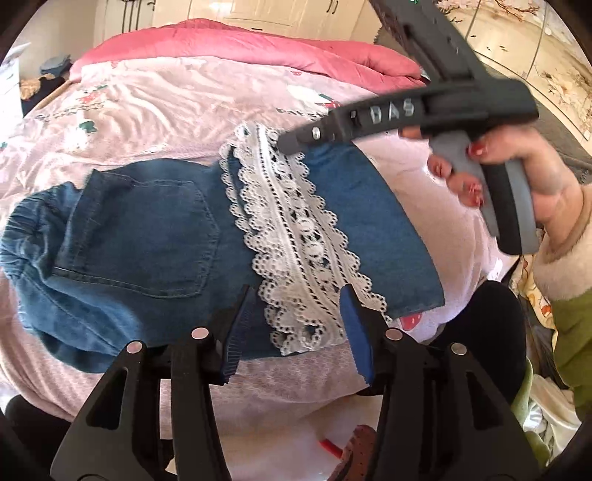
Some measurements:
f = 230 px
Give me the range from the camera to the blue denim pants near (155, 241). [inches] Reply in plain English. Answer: The blue denim pants near (155, 241) is at a depth of 5.3 in.
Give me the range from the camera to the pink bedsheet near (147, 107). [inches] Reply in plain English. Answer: The pink bedsheet near (147, 107) is at a depth of 11.1 in.
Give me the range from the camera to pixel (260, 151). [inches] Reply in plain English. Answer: Pixel (260, 151) is at a depth of 7.8 in.
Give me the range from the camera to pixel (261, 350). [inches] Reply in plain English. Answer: Pixel (261, 350) is at a depth of 4.9 in.
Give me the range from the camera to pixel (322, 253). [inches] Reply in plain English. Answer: Pixel (322, 253) is at a depth of 6.2 in.
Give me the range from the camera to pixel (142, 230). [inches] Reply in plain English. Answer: Pixel (142, 230) is at a depth of 5.2 in.
